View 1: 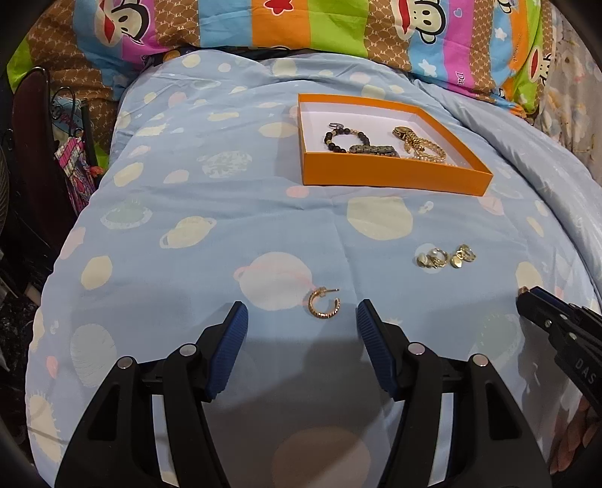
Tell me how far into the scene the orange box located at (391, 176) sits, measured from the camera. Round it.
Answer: 18 centimetres
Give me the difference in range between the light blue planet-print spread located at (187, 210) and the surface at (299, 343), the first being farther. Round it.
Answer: 6 centimetres
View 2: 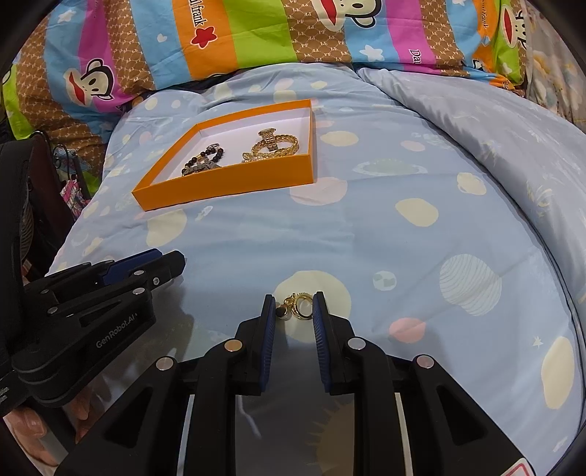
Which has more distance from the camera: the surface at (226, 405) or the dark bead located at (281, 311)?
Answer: the dark bead located at (281, 311)
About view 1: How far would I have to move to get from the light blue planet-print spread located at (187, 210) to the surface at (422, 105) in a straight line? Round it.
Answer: 47 centimetres
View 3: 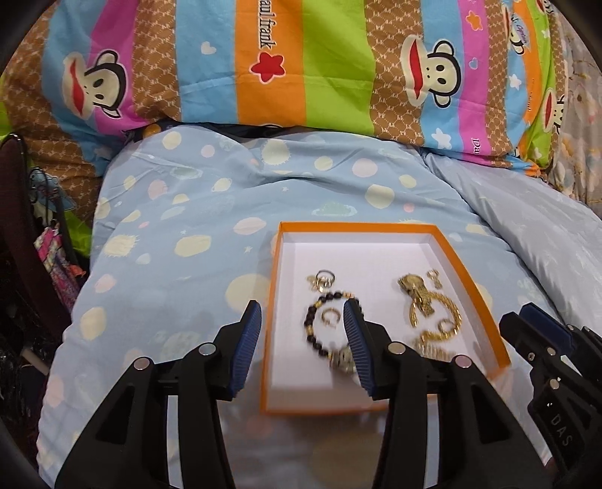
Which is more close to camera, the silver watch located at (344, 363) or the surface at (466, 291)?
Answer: the silver watch located at (344, 363)
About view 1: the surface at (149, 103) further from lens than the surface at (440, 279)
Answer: yes
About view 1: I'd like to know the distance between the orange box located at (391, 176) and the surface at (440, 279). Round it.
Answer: 10 centimetres
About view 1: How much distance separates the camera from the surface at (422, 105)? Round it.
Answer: 37 centimetres
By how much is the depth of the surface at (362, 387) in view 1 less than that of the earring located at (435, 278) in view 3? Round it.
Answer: 14 centimetres
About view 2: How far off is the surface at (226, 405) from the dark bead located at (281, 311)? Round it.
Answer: 8 centimetres
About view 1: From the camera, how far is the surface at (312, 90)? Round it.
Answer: 37 centimetres
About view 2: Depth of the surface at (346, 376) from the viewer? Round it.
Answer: 7 centimetres
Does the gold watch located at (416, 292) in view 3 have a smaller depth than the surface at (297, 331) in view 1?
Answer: no
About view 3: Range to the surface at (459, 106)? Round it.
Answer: 43 centimetres
